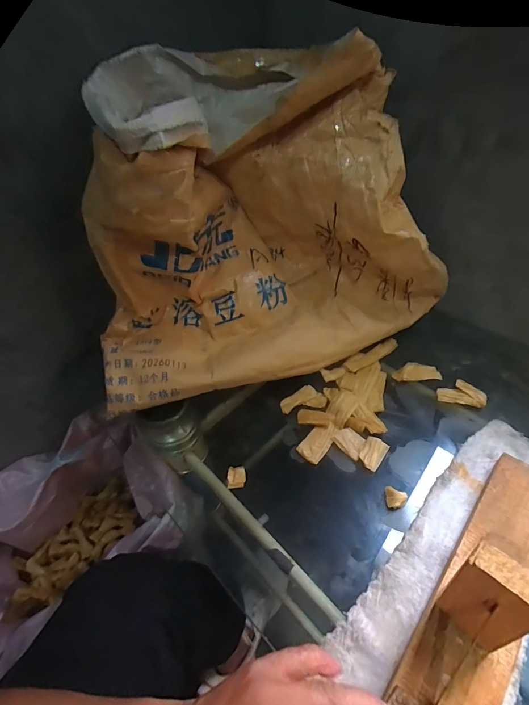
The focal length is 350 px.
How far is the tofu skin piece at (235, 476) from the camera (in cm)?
38.5
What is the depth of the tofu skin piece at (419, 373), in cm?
46.8
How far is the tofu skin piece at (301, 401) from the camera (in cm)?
45.1
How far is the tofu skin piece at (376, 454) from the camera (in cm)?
39.1
